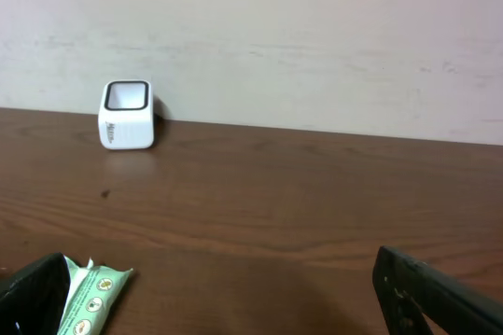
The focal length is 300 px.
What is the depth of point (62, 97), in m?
0.643
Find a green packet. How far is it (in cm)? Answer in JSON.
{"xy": [97, 284], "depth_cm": 25.4}
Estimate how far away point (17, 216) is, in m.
0.363
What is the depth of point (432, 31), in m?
0.494
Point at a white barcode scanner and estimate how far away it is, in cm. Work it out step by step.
Location: (126, 114)
Opposite edges: (98, 114), (153, 114)
Size in the image = 153 − 98 = 55 px
True size ≈ 8.8 cm
Depth = focal length × true size / size in the image = 300 × 8.8 / 55 = 48.0 cm
